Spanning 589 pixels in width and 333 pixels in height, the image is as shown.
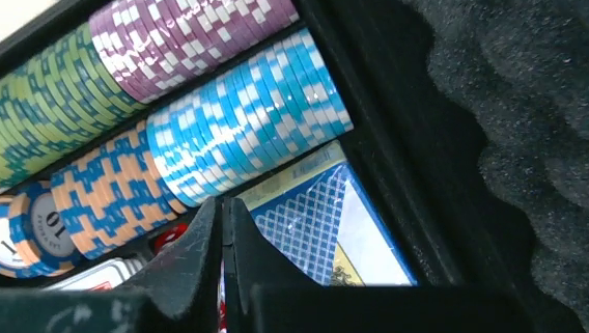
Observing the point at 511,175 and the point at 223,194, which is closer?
the point at 511,175

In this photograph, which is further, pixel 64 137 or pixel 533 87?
pixel 64 137

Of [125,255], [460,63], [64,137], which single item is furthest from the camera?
[125,255]

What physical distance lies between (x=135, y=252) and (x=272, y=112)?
87 millimetres

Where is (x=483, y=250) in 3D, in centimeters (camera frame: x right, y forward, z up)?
(6.1, 15.7, -2.7)

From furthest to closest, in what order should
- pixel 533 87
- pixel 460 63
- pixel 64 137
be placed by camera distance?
pixel 64 137
pixel 460 63
pixel 533 87

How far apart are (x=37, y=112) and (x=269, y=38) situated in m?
0.090

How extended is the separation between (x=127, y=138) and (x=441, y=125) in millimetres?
109

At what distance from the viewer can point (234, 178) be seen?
160 millimetres

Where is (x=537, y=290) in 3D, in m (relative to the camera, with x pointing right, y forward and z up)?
(0.077, 0.156, -0.040)

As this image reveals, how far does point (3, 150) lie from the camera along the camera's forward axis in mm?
159

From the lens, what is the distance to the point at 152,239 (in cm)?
18.1

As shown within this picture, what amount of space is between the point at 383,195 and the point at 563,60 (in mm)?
83

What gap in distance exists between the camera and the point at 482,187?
15.0 centimetres

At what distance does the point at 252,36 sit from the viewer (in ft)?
0.507

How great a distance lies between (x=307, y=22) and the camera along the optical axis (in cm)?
15.2

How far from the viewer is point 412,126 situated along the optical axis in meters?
0.152

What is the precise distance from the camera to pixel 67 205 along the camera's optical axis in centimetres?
16.0

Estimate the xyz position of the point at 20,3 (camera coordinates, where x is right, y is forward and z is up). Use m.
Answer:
(-0.131, 0.195, 0.078)

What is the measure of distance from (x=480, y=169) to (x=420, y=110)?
2.6 centimetres

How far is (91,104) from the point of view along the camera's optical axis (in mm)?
155

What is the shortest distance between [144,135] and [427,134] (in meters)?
0.097

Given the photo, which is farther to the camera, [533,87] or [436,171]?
[436,171]
